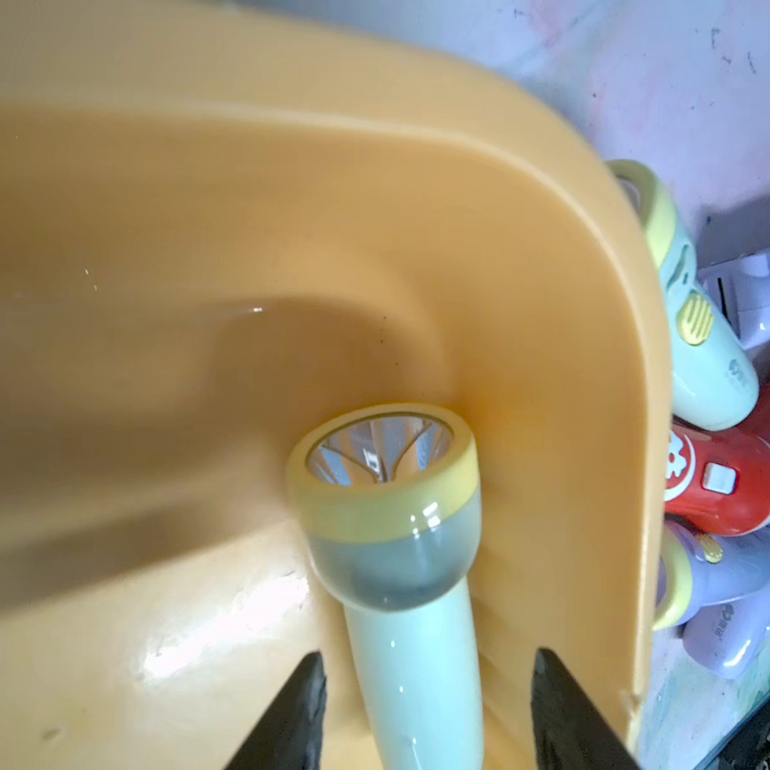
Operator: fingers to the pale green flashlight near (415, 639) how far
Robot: 14 millimetres
